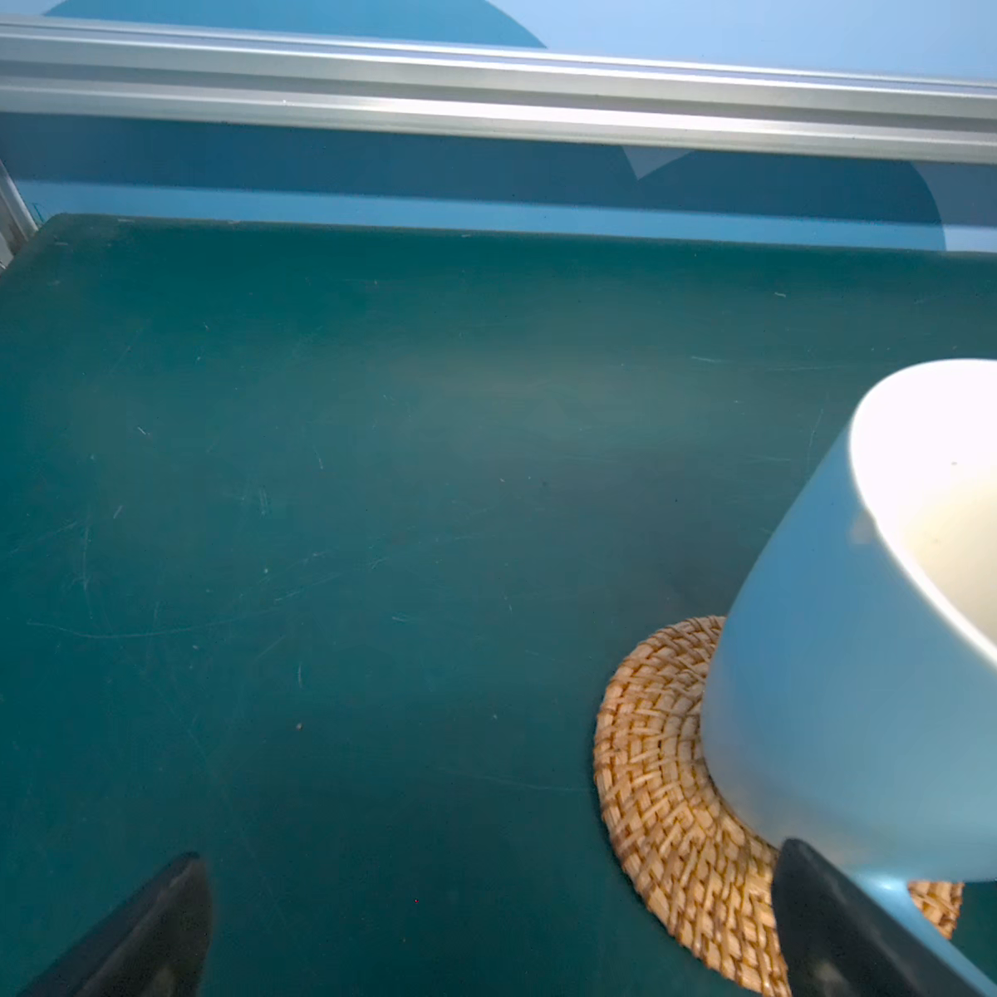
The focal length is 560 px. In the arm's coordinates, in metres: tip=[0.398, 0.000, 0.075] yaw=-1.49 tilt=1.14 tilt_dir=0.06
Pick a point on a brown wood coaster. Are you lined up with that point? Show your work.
Brown wood coaster: pixel (700, 866)
Where the gripper would land, going straight down: (477, 890)
Error right in the image ≈ 0.059 m
Error up in the image ≈ 0.004 m
Image right, in the arm's axes = (cos(yaw), sin(yaw)) = (cos(-1.49), sin(-1.49)) = (0.081, -0.997)
Image up, in the arm's axes = (-sin(yaw), cos(yaw)) = (0.997, 0.081)
Move = error right × image right + error up × image up = 0.059 × (0.081, -0.997) + 0.004 × (0.997, 0.081) = (0.009, -0.058) m
Goal = tip + move = (0.398, 0.000) + (0.009, -0.058) = (0.407, -0.058) m
Distance to move = √(0.009² + (-0.058)²) = 0.059 m
Lined up (within 0.02 m)? 0.059 ≥ 0.02, so no
